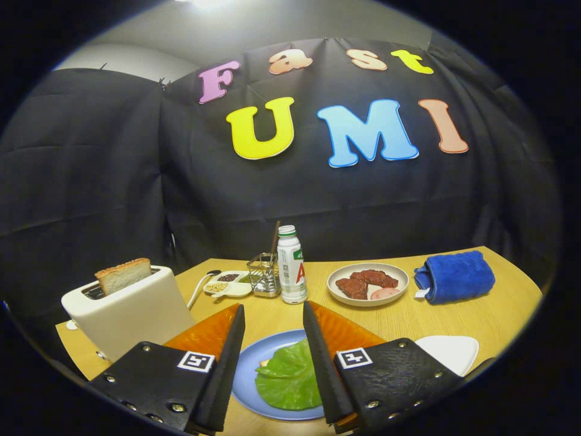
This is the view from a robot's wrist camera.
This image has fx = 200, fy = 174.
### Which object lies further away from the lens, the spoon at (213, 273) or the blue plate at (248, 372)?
The spoon

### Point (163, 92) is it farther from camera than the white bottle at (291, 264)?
Yes

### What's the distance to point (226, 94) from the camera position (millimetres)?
824 mm

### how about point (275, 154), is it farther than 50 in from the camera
No

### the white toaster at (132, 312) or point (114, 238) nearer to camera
The white toaster at (132, 312)

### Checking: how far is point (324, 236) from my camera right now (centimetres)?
76.1 cm

